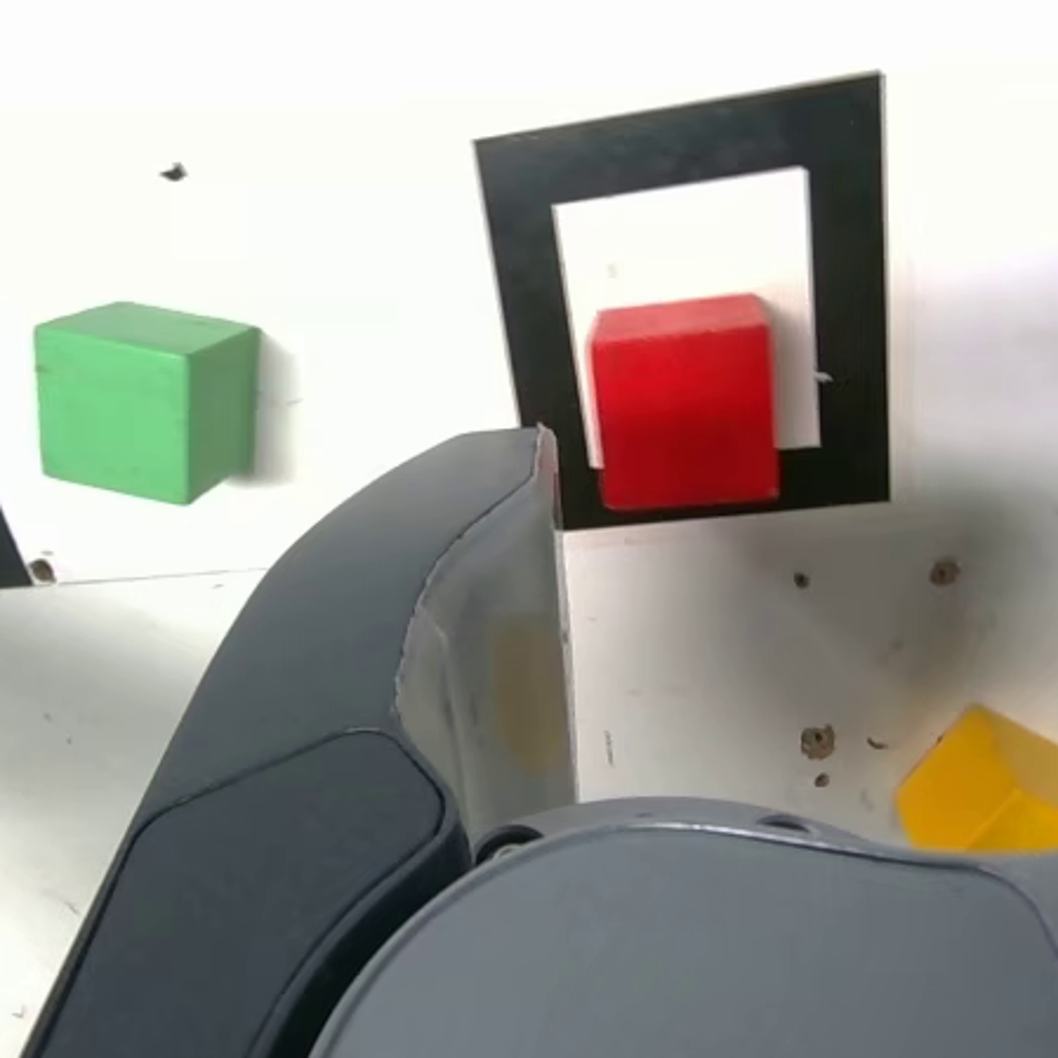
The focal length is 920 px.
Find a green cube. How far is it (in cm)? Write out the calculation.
Position in the image: (142, 387)
Edges: (39, 396), (253, 409)
Apparent size = √((253 − 39)² + (409 − 396)²) = 214 px
True size ≈ 5.3 cm
Depth = focal length × true size ÷ apparent size = 920 × 5.3 ÷ 214 = 22.8 cm
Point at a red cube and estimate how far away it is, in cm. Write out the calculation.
Position in the image: (682, 371)
Edges: (596, 412), (772, 396)
Apparent size = √((772 − 596)² + (412 − 396)²) = 177 px
True size ≈ 3.9 cm
Depth = focal length × true size ÷ apparent size = 920 × 3.9 ÷ 177 = 20.3 cm
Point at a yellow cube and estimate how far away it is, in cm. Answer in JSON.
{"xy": [997, 788], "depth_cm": 24.2}
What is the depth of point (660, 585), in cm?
26.8
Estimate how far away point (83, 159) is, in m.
0.242
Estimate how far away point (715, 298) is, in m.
0.231
